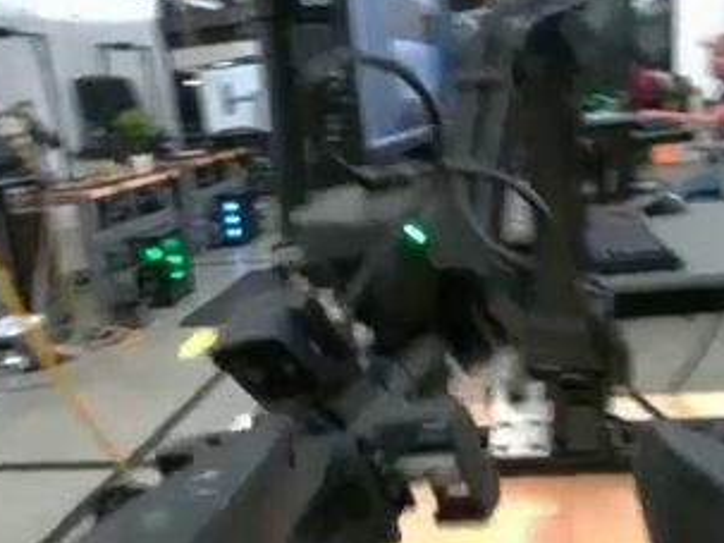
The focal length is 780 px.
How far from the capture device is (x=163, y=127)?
5.557 metres

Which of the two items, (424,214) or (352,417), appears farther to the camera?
(424,214)

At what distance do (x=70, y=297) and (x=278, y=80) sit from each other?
150.37 inches

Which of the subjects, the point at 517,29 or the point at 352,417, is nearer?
the point at 352,417

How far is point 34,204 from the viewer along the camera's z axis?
4466mm

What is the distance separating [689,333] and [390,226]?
0.796m

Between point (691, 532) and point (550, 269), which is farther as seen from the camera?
point (550, 269)

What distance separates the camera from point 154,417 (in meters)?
3.179

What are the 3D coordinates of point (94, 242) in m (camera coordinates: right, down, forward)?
(-1.604, -0.163, 4.739)

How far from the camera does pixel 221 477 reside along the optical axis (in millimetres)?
86

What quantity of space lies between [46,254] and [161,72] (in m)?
1.705

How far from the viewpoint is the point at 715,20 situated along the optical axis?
16.144ft

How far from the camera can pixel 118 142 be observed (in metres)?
5.288

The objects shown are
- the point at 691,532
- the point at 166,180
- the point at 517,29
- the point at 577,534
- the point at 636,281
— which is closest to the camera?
the point at 691,532

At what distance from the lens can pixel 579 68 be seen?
0.565 metres

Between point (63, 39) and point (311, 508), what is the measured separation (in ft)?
18.677

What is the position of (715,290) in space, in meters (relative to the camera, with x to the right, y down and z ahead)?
(0.479, 0.026, 1.029)

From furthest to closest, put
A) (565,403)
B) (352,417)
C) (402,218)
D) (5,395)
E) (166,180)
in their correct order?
(166,180) > (5,395) > (565,403) > (402,218) > (352,417)

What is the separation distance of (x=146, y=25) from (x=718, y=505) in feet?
19.407

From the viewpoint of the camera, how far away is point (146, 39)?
18.177ft

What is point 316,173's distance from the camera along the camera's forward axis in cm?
118.6

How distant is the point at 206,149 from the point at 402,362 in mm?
5447

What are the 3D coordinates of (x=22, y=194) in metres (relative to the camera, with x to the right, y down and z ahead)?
(-1.883, -0.416, 4.412)
